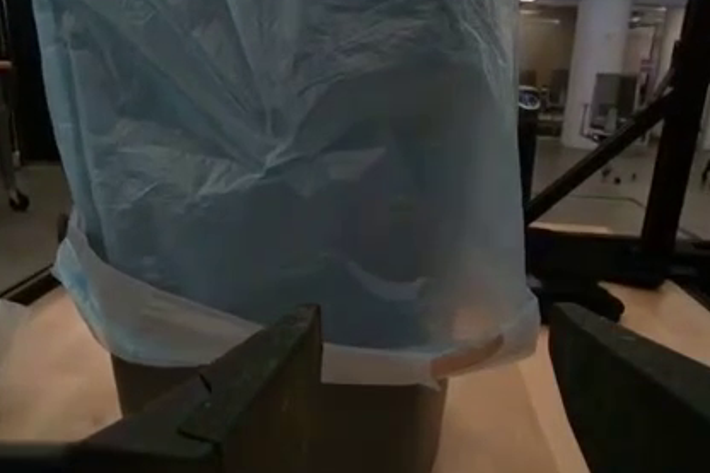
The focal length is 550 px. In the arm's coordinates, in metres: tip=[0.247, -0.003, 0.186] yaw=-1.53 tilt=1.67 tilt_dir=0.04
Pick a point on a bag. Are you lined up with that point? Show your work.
Bag: pixel (277, 53)
Spot straight below the gripper: below the image
Offset right in the image ≈ -0.057 m
Offset up in the image ≈ 0.117 m
Image right, in the arm's axes = (cos(yaw), sin(yaw)) = (cos(-1.53), sin(-1.53)) = (0.041, -0.999)
Image up, in the arm's axes = (-sin(yaw), cos(yaw)) = (0.999, 0.041)
Move = offset right × image right + offset up × image up = -0.057 × (0.041, -0.999) + 0.117 × (0.999, 0.041) = (0.115, 0.062) m
Target = tip + move = (0.247, -0.003) + (0.115, 0.062) = (0.362, 0.059) m
Distance to move = √(0.115² + 0.062²) = 0.131 m
Lined up (within 0.02 m)? 0.131 ≥ 0.02, so no
